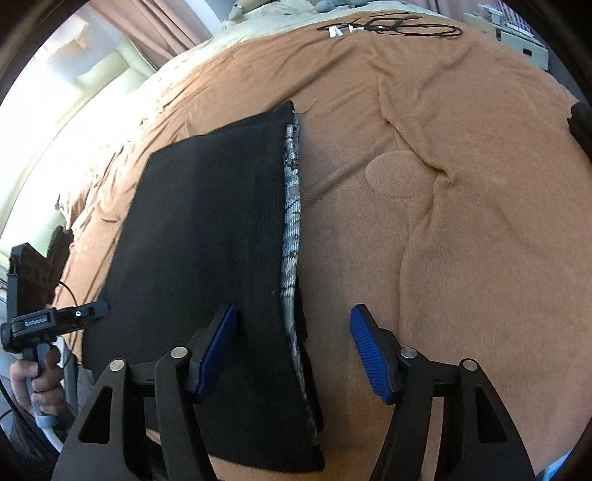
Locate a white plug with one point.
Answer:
(354, 29)

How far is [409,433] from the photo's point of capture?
0.134 ft

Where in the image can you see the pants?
(207, 241)

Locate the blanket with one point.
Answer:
[462,221]

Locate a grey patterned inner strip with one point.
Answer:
[291, 221]

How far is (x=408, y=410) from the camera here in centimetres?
5.0
